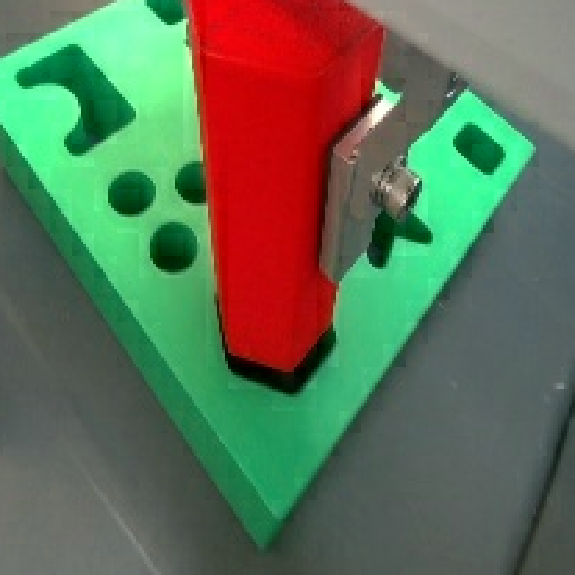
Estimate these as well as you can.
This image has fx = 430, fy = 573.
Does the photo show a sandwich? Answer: No
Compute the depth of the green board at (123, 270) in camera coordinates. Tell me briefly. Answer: Close to 18.3 centimetres.
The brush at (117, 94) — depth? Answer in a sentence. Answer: There isn't a brush in this view.
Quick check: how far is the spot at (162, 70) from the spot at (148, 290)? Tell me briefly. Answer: Around 11.1 centimetres, point to point.
